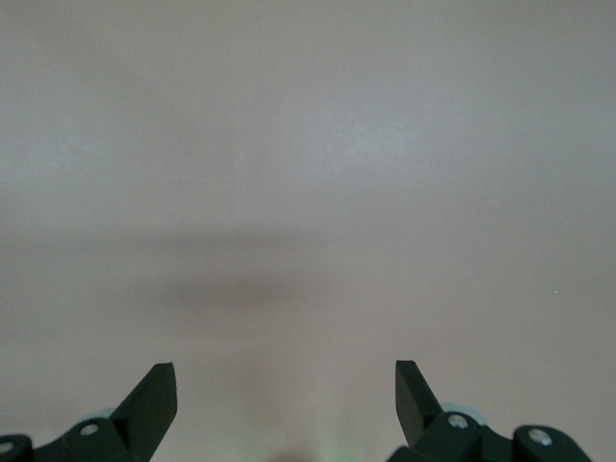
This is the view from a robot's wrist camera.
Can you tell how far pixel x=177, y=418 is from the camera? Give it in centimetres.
70.6 centimetres.
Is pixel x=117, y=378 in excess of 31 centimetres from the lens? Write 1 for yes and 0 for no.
1
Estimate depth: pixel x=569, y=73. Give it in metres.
0.611 metres.
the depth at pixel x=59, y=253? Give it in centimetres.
66.1 centimetres.
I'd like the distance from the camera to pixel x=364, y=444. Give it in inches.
28.0 inches.
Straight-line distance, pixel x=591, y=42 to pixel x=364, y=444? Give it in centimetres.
80.8 centimetres.
